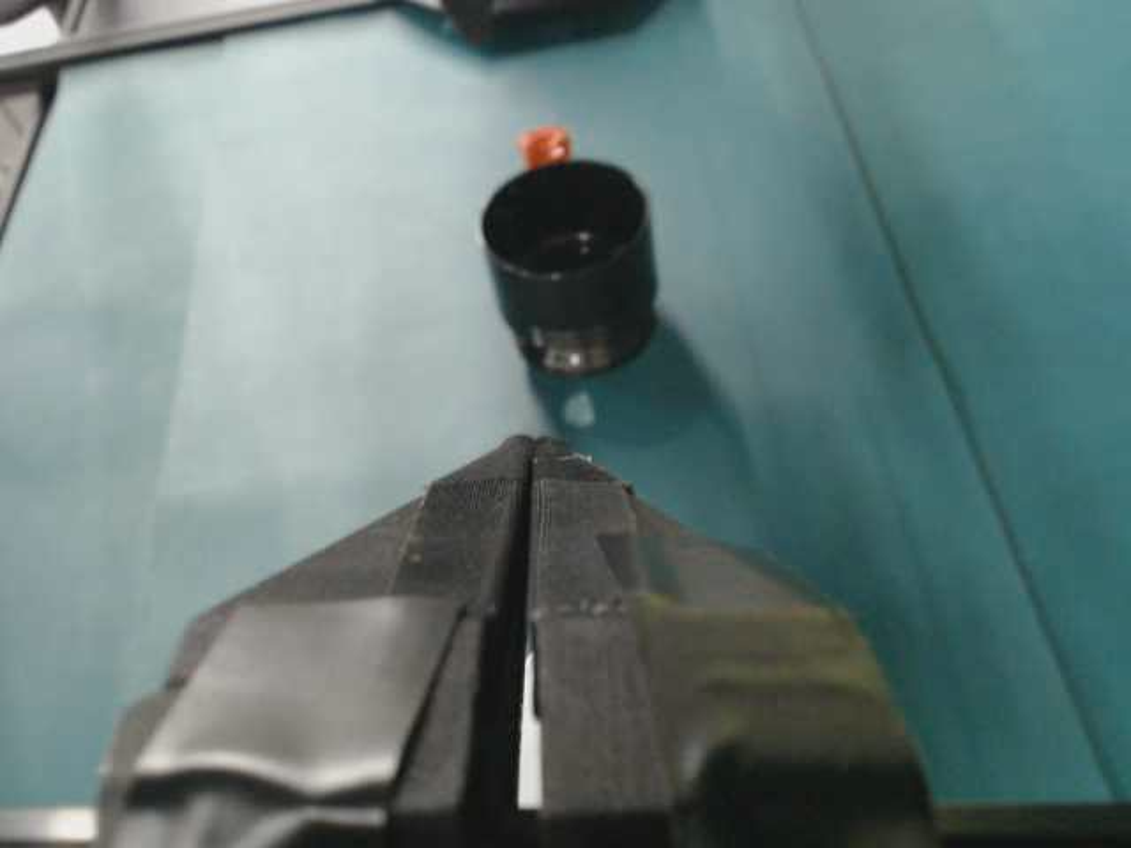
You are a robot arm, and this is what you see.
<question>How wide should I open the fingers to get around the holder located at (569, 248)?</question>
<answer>Approximately 6.6cm.</answer>
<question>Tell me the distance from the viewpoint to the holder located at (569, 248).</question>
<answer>Somewhere near 51.3cm.</answer>
